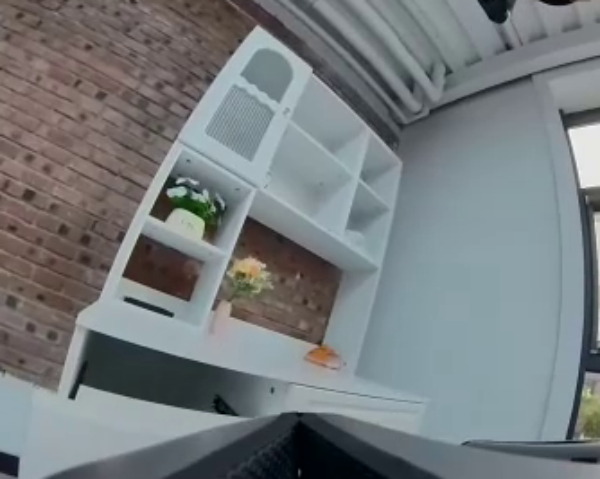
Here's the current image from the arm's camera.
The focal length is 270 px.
Question: Tell me the distance between the camera and pixel (507, 305).
A: 1.6 feet
B: 3.3 feet
Answer: B

Question: I'd like the distance from the camera to pixel (308, 99).
A: 0.7 feet
B: 1.2 feet
C: 2.3 feet
D: 4.2 feet
Answer: D

Question: Quick one: depth of pixel (363, 124)?
A: 4.4 feet
B: 7.3 feet
C: 12.1 feet
Answer: A

